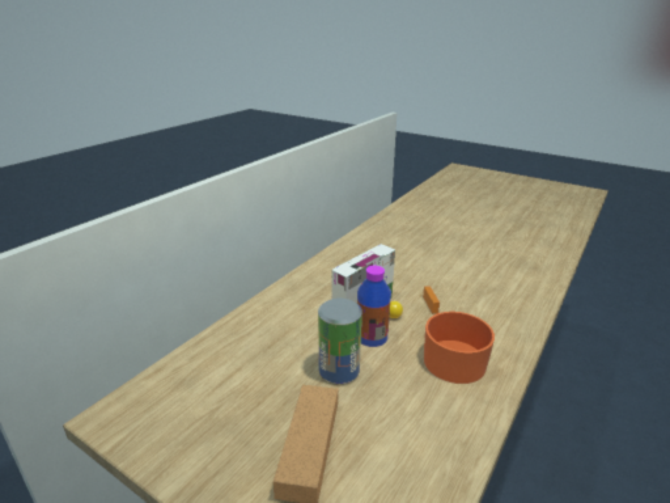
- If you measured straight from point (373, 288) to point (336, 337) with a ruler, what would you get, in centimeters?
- 12 cm
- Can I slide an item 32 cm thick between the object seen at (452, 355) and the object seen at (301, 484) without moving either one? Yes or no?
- No
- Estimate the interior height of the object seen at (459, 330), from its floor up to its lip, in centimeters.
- 6 cm
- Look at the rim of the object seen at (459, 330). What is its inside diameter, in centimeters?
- 10 cm
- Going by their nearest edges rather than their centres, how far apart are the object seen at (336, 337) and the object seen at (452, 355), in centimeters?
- 11 cm
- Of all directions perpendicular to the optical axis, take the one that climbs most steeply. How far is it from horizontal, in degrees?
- 62 deg
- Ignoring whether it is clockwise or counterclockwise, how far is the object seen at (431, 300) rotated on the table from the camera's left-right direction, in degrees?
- 82 deg
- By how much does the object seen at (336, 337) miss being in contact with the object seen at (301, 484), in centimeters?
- 4 cm
